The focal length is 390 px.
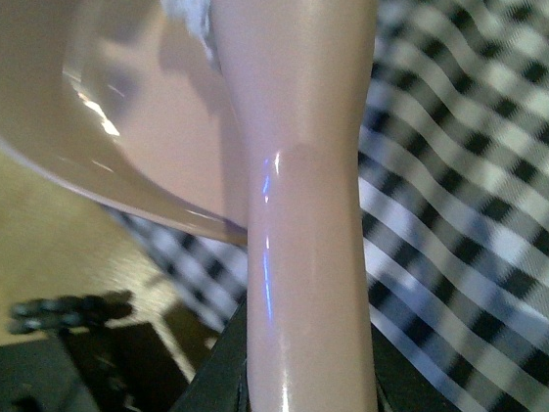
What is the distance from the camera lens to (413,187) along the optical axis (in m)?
0.159

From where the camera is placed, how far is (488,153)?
0.159 m

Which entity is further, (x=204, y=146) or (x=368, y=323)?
(x=204, y=146)

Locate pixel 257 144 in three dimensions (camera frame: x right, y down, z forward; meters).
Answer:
(-0.004, -0.013, 0.082)

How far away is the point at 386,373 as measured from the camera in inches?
2.78

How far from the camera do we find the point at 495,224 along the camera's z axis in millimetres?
151

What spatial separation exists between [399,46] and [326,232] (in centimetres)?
13.4

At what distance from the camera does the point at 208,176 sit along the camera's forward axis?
165mm

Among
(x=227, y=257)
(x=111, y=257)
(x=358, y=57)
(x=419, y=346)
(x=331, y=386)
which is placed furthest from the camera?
(x=111, y=257)

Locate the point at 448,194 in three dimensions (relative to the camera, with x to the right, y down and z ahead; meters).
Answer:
(0.069, -0.005, 0.157)

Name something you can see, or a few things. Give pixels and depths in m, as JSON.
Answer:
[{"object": "pale brush handle", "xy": [305, 220], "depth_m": 0.073}, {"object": "dustpan", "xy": [74, 95], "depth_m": 0.191}]

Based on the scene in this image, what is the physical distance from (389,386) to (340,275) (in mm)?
21

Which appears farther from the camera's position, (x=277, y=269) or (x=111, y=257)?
(x=111, y=257)

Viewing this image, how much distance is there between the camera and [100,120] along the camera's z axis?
0.604 feet

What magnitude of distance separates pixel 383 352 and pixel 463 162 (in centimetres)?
11.0

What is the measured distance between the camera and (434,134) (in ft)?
0.534

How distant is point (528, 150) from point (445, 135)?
0.103 feet

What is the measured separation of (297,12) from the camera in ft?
0.271
